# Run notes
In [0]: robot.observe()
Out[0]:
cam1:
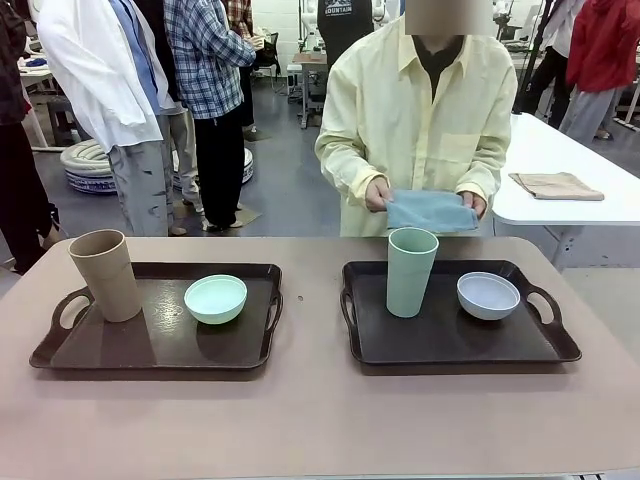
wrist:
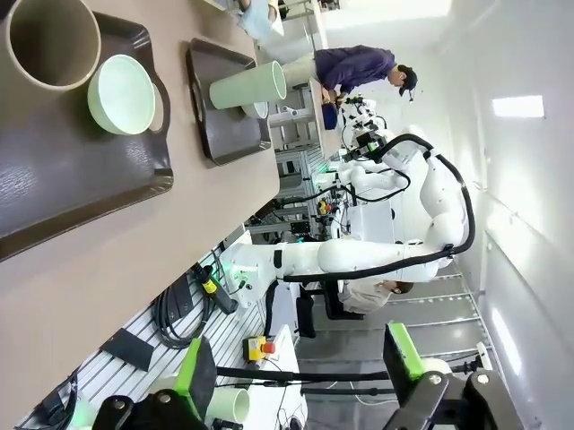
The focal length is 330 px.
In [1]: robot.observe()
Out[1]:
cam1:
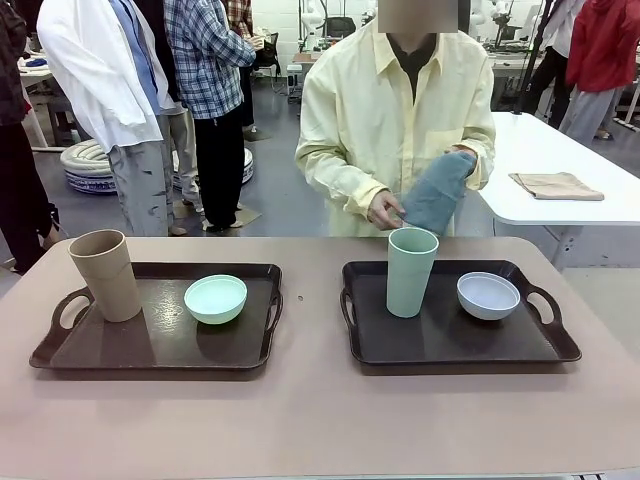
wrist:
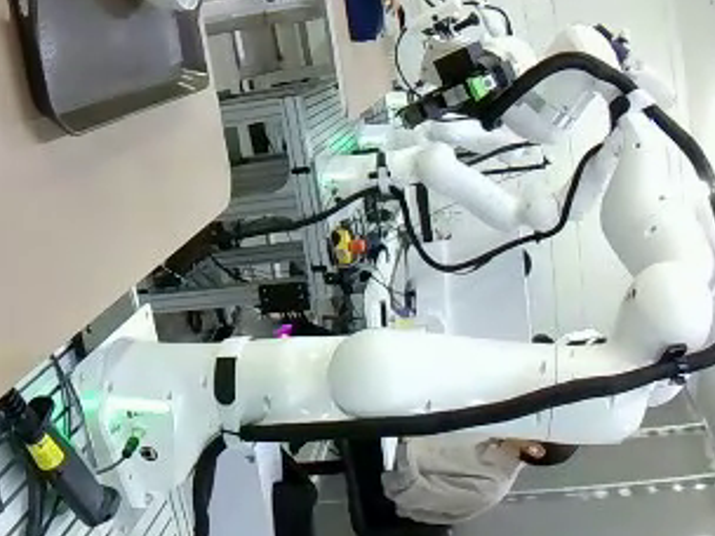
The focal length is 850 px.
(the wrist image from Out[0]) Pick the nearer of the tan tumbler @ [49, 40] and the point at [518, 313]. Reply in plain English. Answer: Pretty sure it's the tan tumbler @ [49, 40].
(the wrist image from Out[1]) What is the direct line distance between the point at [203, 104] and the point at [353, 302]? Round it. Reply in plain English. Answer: It comes to 177 centimeters.
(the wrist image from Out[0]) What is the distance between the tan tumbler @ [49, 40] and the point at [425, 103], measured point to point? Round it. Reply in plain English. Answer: Somewhere around 548 centimeters.
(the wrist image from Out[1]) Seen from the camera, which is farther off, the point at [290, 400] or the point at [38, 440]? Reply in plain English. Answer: The point at [290, 400] is further.
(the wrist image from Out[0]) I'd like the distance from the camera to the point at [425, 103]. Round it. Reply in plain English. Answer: I'd estimate 475 centimeters.
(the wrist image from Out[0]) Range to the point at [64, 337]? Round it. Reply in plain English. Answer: I'd estimate 30 centimeters.
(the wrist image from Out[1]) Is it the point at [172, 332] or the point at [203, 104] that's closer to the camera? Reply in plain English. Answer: That would be the point at [203, 104].
